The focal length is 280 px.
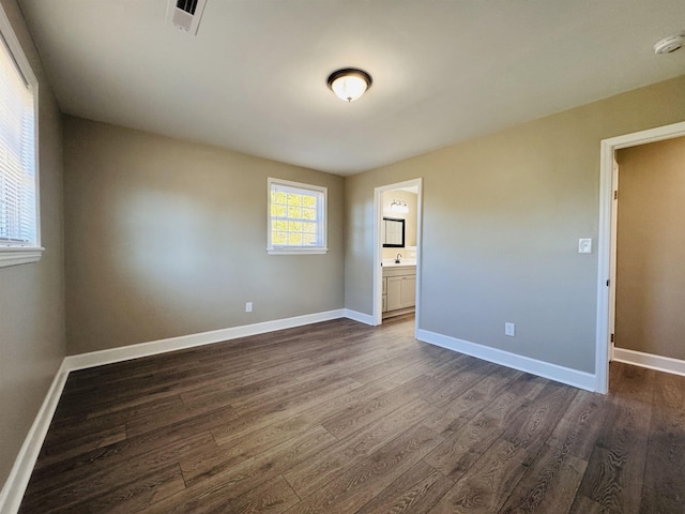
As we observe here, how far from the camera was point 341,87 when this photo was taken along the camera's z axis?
2012 mm

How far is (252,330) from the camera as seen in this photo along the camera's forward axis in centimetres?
386

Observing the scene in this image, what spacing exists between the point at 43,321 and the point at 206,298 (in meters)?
1.59

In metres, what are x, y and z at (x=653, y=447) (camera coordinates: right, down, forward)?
(1.90, 1.16, 1.71)

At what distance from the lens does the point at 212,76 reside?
6.70 feet

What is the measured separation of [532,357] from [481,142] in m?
2.29

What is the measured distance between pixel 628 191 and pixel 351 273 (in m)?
3.53

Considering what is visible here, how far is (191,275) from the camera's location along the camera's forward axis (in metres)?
3.36

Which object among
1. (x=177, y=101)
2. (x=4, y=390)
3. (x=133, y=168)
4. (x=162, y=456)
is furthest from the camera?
(x=133, y=168)

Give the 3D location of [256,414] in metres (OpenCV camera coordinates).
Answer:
(-0.62, 1.14, 2.03)

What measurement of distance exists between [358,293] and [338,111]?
9.48ft

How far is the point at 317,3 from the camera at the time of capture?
144cm

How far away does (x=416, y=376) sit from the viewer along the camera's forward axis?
2656 millimetres

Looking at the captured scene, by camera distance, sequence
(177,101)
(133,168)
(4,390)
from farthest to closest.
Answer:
(133,168) → (177,101) → (4,390)

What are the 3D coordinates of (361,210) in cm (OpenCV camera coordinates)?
(30, -76, 455)

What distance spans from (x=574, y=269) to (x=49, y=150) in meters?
4.44

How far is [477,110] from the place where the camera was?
250 cm

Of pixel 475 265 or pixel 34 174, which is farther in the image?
pixel 475 265

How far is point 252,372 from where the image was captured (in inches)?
107

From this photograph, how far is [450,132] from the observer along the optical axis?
9.71ft

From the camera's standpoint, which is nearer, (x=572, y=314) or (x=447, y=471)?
(x=447, y=471)

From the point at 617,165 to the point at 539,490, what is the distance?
10.4 ft
